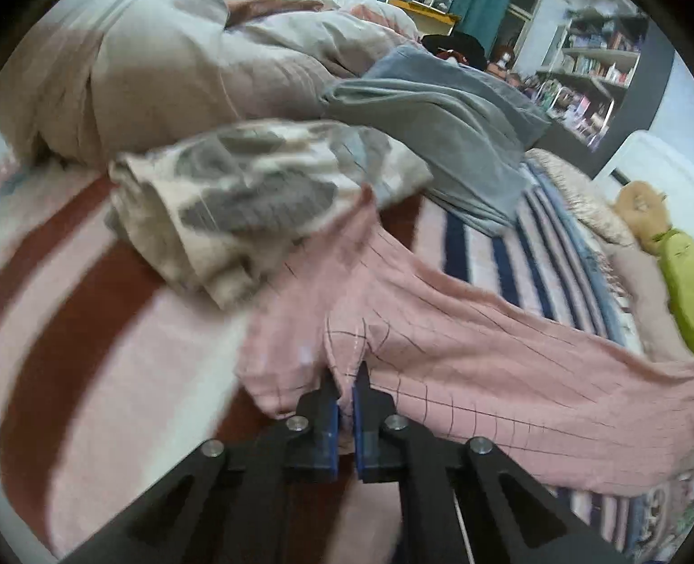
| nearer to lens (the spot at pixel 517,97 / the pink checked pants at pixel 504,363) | pink checked pants at pixel 504,363 |
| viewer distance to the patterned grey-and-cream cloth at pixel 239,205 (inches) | 5.7 |
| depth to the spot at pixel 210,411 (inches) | 4.7 |
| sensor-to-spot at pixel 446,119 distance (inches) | 11.0 |
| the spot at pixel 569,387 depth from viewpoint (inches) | 7.0 |
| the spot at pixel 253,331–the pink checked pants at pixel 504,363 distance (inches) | 7.1 |
